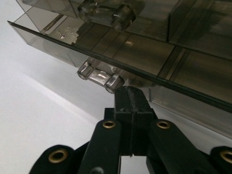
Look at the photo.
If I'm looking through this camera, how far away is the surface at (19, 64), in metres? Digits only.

0.219

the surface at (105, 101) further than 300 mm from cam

no

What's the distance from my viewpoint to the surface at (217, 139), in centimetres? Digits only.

11.4

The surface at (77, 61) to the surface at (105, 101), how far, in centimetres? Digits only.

5.2

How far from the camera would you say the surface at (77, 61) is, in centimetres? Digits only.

12.6

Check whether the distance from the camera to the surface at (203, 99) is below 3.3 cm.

no

